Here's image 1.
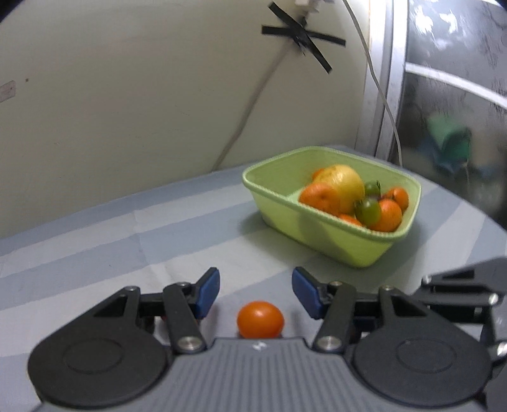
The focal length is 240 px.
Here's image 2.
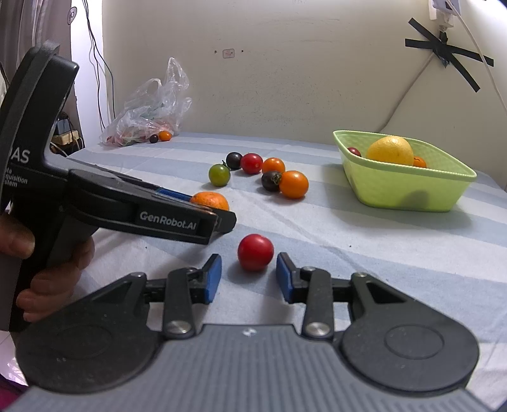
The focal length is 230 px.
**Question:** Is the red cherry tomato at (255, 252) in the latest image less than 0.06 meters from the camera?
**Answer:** No

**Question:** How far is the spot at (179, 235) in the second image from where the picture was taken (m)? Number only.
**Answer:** 0.121

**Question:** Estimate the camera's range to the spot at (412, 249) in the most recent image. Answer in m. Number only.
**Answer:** 0.161

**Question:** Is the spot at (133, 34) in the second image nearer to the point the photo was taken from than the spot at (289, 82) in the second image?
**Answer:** No

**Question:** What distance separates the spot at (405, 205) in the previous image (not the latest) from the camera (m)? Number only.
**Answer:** 0.228

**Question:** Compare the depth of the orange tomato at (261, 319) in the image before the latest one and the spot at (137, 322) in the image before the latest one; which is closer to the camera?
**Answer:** spot at (137, 322) in the image before the latest one

